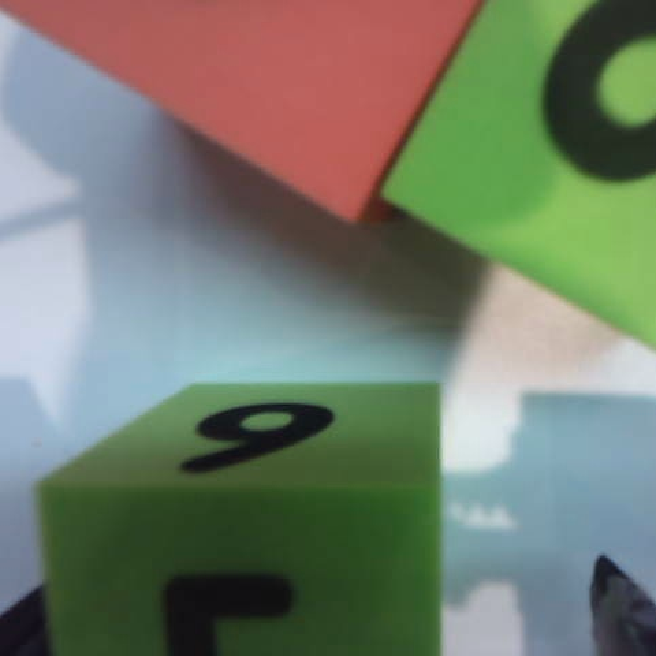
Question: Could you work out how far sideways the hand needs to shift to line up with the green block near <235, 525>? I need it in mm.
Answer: Approximately 12 millimeters to the left.

